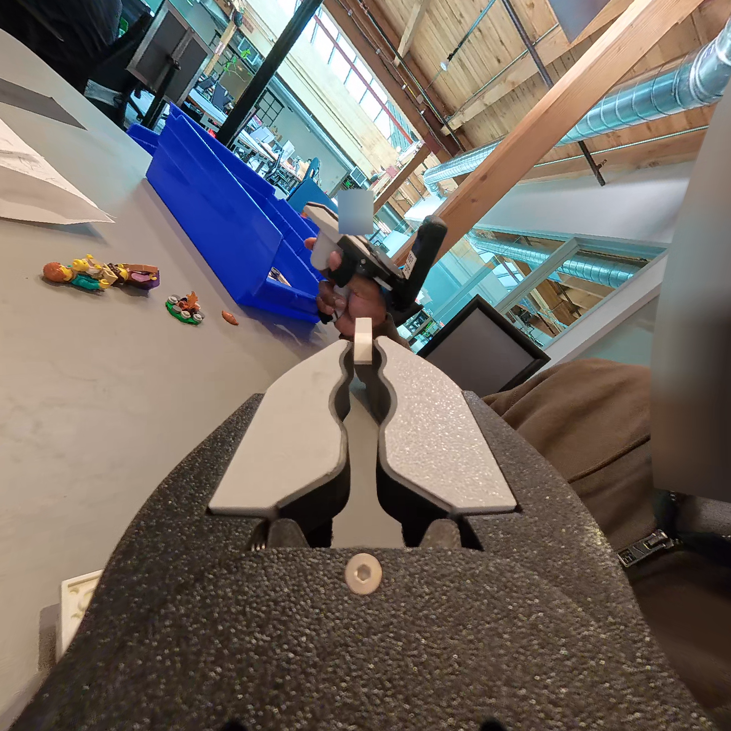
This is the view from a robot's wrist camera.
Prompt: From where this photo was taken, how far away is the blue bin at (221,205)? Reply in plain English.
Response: About 37.4 centimeters.

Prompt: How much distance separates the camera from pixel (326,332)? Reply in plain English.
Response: 55.3 centimeters.

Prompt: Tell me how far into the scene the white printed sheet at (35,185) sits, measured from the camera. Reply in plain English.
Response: The depth is 21.6 centimeters.

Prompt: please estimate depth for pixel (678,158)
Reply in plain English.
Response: The camera is 248.8 centimeters from pixel (678,158).

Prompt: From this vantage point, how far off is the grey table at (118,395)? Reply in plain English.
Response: Roughly 18.2 centimeters from the viewpoint.

